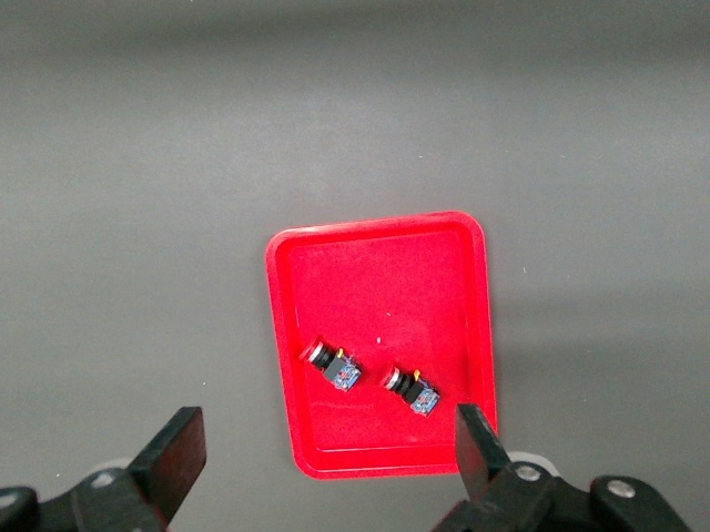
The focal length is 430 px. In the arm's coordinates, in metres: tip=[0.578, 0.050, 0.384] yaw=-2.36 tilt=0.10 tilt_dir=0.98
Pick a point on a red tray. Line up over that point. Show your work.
Red tray: at (391, 288)
Where the gripper would land: (380, 286)
Gap right in the picture ≈ 0.013 m
Gap up in the picture ≈ -0.004 m
Picture right, in the arm's axes = (cos(yaw), sin(yaw)) = (cos(-2.36), sin(-2.36)) = (-0.710, -0.704)
Picture up, in the arm's axes = (-sin(yaw), cos(yaw)) = (0.704, -0.710)
Move = gap right · picture right + gap up · picture up = 0.013 · (-0.710, -0.704) + (-0.004) · (0.704, -0.710) = (-0.012, -0.006) m
Target = tip + move = (0.578, 0.050) + (-0.012, -0.006) = (0.566, 0.044) m
Distance to move = √((-0.012)² + (-0.006)²) = 0.013 m
Lined up already (within 0.02 m)? 0.013 < 0.02, so yes
